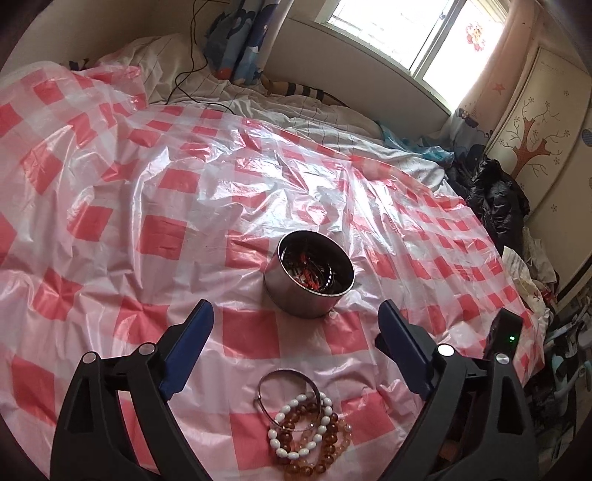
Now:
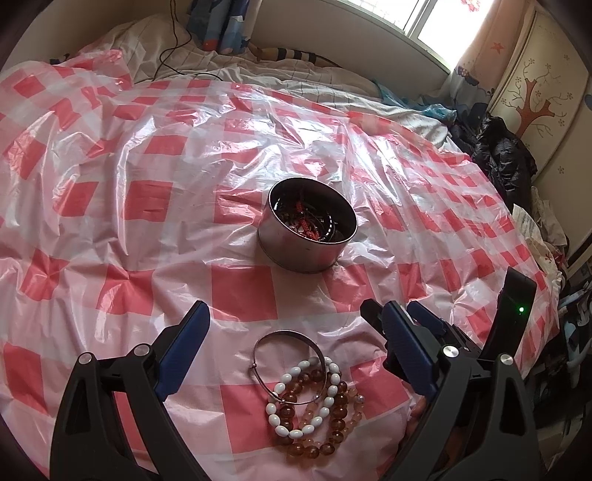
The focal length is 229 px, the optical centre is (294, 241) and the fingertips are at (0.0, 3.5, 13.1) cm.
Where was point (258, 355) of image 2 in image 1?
[263, 389]
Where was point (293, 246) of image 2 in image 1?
[296, 295]
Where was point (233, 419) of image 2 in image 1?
[239, 441]
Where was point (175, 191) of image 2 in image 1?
[189, 231]
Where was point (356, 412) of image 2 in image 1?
[345, 439]
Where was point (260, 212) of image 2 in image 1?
[267, 259]
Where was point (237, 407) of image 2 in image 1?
[243, 432]
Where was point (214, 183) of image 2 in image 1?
[226, 227]
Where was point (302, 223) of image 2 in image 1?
[305, 272]
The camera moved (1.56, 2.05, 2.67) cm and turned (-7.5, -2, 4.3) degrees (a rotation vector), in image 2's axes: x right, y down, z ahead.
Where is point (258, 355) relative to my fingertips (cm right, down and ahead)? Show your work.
Match in image 1: (263, 389)
Lens distortion: large, but it mostly cancels out here
Without the rotation = (263, 389) rotated by (7.5, 2, -4.3) degrees = (282, 351)
Shift in x = 282 - 258 = 24 px
Pixels from centre = 282 - 294 = -12 px
Depth = (focal length * move right - pixels from centre * move ahead) / shift = (229 * 1.56 - (-12) * 2.67) / 24 = (357.24 - (-32.04)) / 24 = 389.28 / 24 = 16.2 cm
Right of the camera ~ -2.8 cm
Down from the camera ~ 9.0 cm
From the fingertips = (right, down, depth) - fingertips = (-2.8, 9.0, 16.2) - (0.0, 3.5, 13.1) = (-2.8, 5.5, 3.1) cm
Between the fingers? no
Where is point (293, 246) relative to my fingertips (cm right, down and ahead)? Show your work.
Match in image 1: (296, 295)
Lens distortion: too large to triangulate
Depth ~ 20.8 cm
Right of the camera = (x - centre x) * depth / focal length = (293 - 294) * 20.8 / 229 = -0.1 cm
Down from the camera = (y - centre y) * depth / focal length = (246 - 241) * 20.8 / 229 = 0.5 cm
From the fingertips = (right, down, depth) - fingertips = (-0.1, 0.5, 20.8) - (0.0, 3.5, 13.1) = (-0.1, -3.0, 7.7) cm
Between the fingers? no
